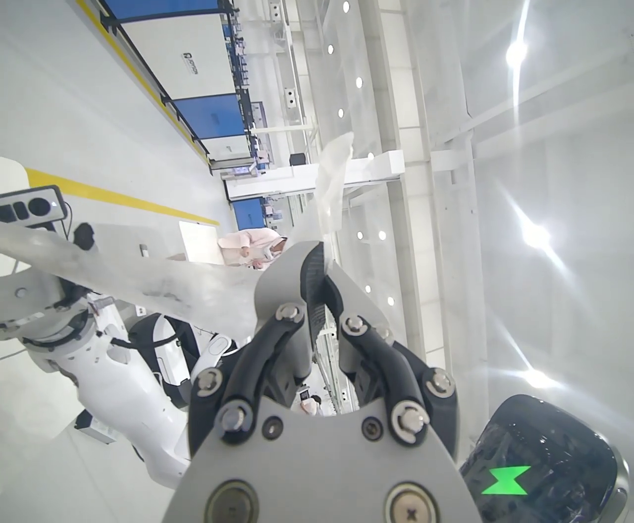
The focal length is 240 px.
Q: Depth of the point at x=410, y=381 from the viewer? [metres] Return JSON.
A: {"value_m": 0.069}
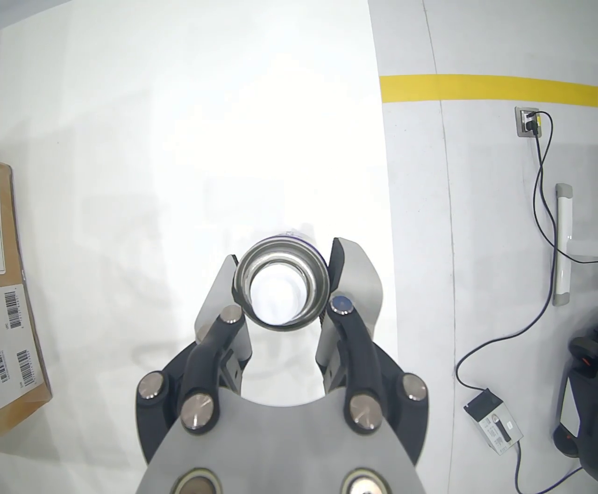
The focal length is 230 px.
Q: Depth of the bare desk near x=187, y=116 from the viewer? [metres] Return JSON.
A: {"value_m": 0.182}
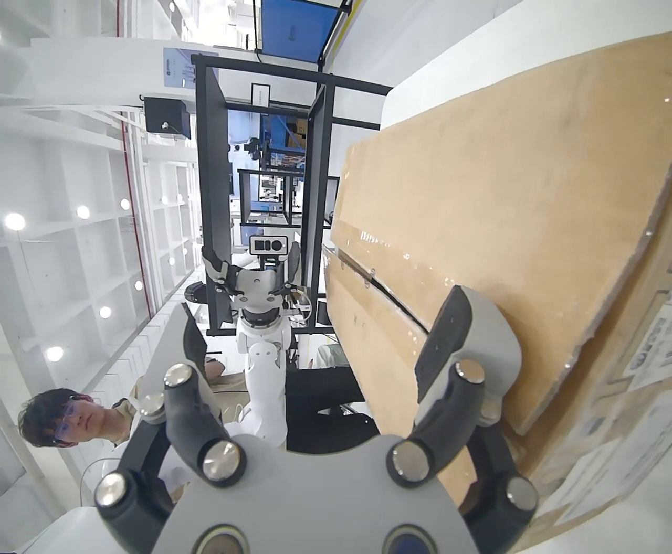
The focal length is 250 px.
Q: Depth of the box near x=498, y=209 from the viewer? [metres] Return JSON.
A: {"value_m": 0.099}
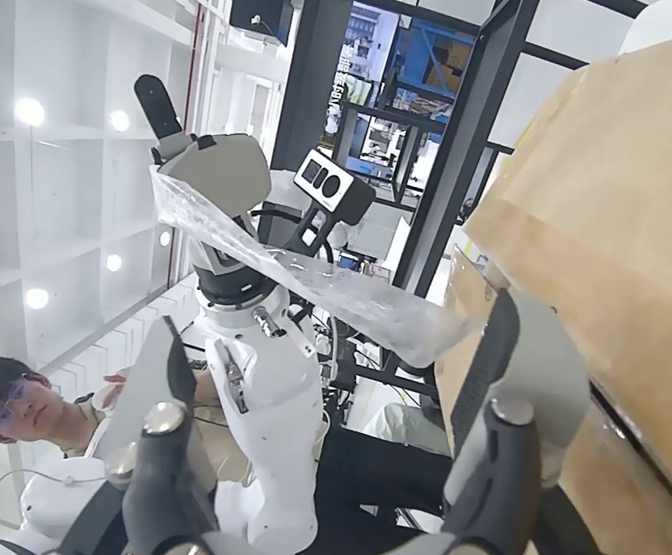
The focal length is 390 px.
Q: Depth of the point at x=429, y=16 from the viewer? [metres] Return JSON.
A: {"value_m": 0.898}
